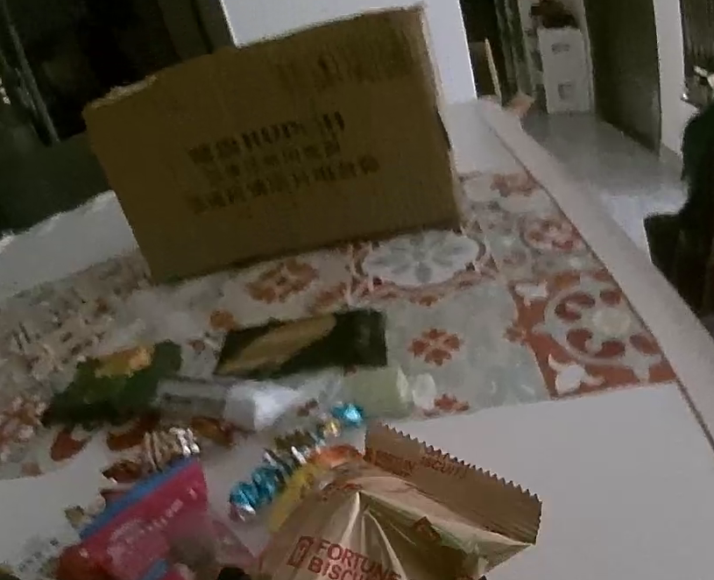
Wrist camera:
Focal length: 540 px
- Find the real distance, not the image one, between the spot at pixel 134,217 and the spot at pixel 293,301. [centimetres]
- I get 14.2 centimetres.
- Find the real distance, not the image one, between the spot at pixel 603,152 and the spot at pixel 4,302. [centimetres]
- I get 275.8 centimetres.
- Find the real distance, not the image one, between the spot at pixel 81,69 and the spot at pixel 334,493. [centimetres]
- I get 182.4 centimetres.
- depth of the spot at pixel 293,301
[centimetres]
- It's 32.8 centimetres away.
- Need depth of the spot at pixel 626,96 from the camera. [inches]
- Its depth is about 106.0 inches.
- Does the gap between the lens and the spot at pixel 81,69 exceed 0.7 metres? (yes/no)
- yes
